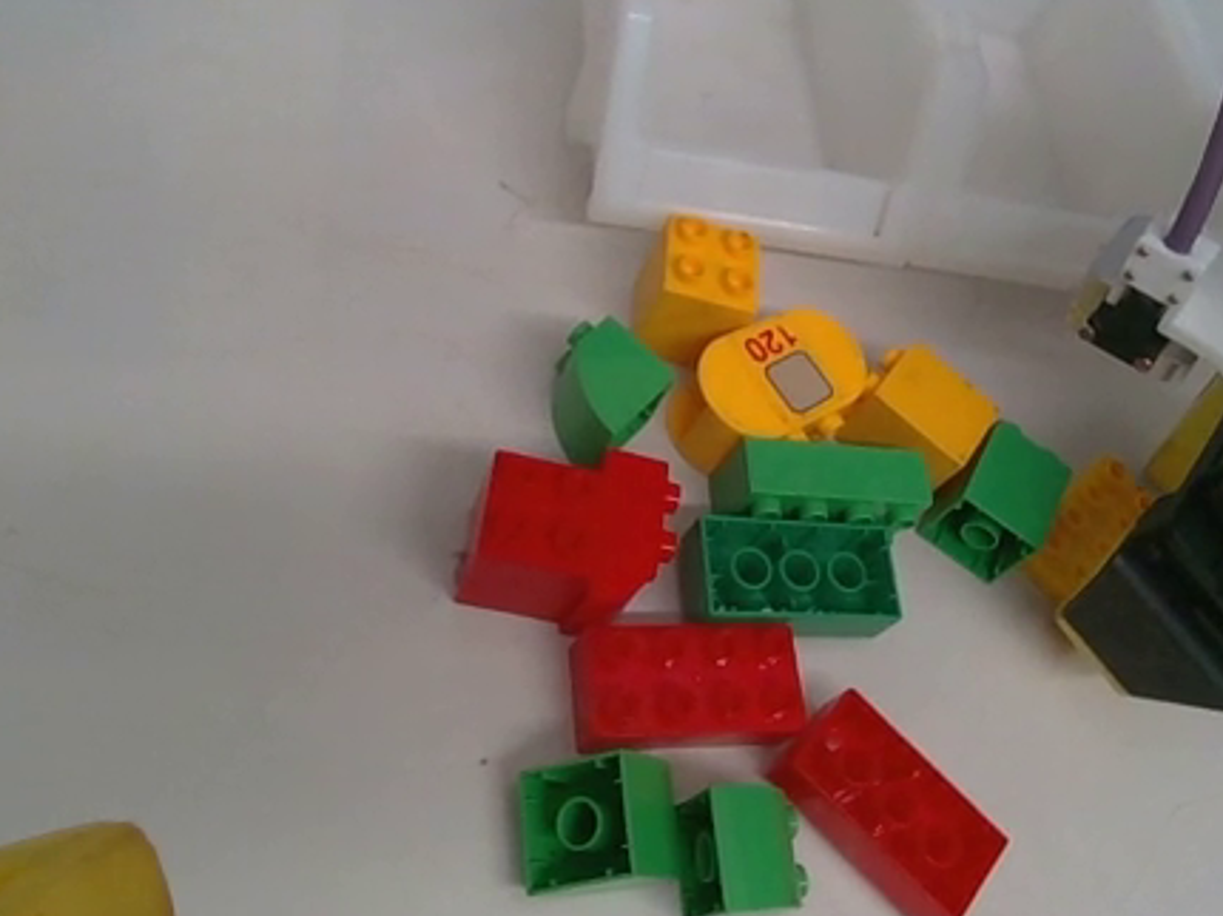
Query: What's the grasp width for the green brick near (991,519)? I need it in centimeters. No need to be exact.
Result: 3 cm
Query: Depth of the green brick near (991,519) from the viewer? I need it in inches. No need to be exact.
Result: 15 in
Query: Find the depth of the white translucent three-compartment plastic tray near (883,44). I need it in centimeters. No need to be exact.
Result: 42 cm
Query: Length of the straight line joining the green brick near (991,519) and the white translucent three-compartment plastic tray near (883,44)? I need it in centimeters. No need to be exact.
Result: 18 cm
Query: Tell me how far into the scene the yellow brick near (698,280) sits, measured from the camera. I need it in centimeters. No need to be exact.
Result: 35 cm
